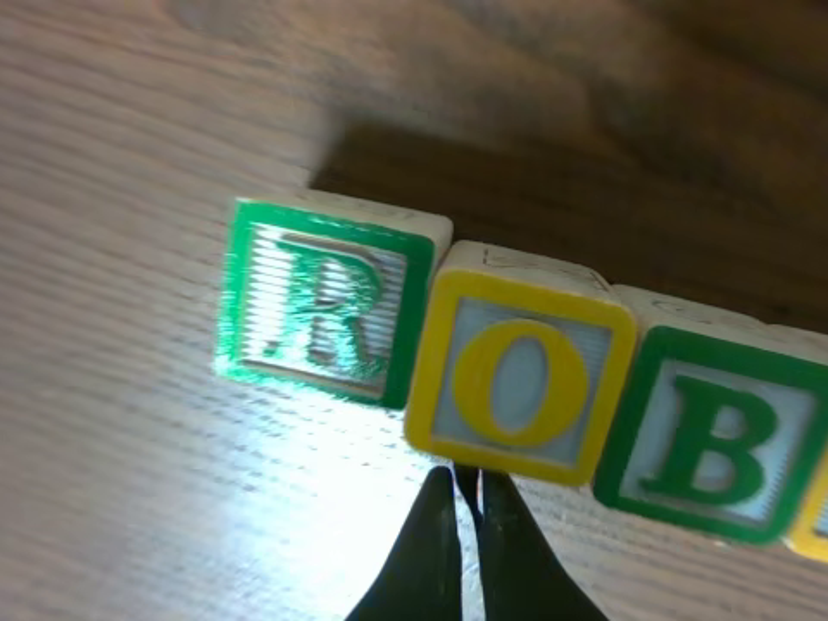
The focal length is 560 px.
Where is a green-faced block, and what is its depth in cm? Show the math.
Location: (733, 399)
Opposite edges: (622, 396), (822, 450)
Span in pixels = √((822 − 622)² + (450 − 396)²) = 207 px
True span ≈ 2.9 cm
Depth = focal length × true span / span in pixels = 560 × 2.9 / 207 = 7.8 cm
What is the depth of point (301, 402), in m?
0.118
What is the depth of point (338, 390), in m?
0.083
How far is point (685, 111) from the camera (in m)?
0.099
